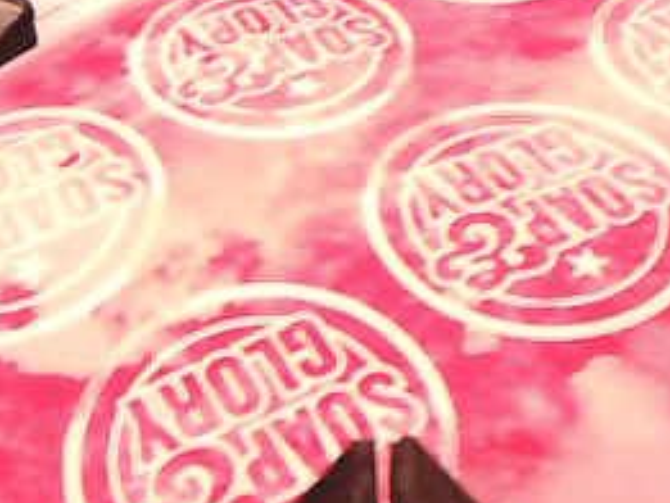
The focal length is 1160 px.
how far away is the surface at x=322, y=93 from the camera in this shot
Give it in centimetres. 21.3
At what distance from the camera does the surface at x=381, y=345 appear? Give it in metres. 0.170
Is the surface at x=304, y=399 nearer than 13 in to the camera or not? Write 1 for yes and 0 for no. 1
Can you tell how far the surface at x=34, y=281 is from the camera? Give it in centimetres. 18.7
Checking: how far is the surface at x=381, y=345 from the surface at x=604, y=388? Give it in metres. 0.032
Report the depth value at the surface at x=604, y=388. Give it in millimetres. 164
